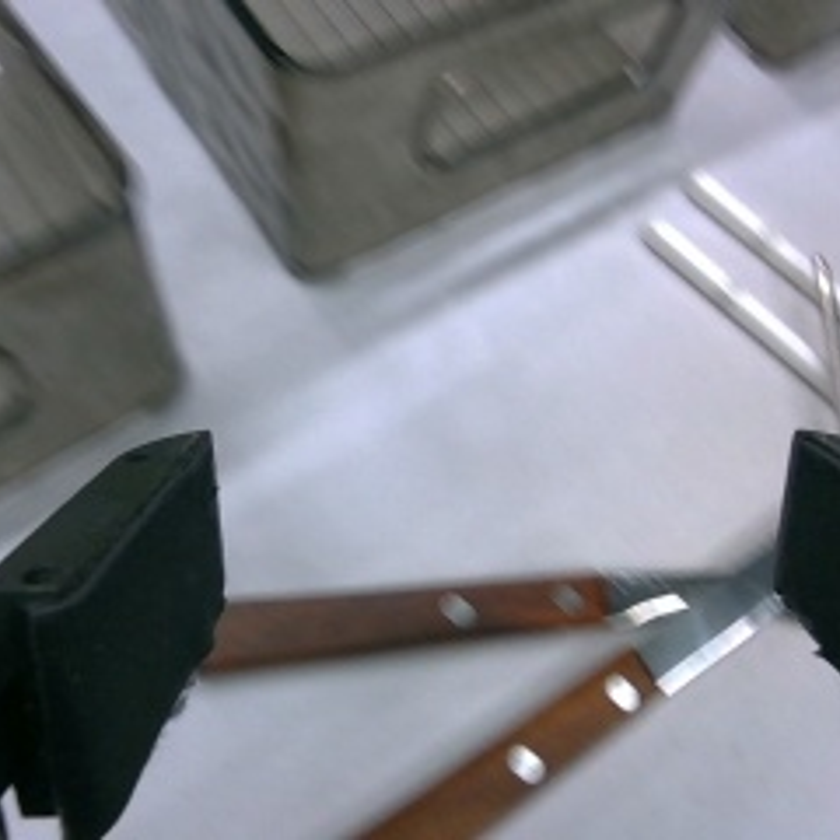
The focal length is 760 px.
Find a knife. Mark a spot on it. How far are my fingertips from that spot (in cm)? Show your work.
Where the fingertips would meet: at (504, 471), depth ~ 11.4 cm
Knife: at (701, 635), depth ~ 18.6 cm
Ahead = object depth - fingertip depth = 18.6 - 11.4 = 7.2 cm
Right of the fingertips ~ 5.5 cm
Down from the fingertips ~ 4.5 cm
Distance = sqrt(ahead**2 + right**2 + down**2) = sqrt(7.2**2 + 5.5**2 + 4.5**2) = 10.1 cm
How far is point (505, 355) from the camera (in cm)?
21.6
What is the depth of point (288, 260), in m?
0.21
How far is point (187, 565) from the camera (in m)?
0.09
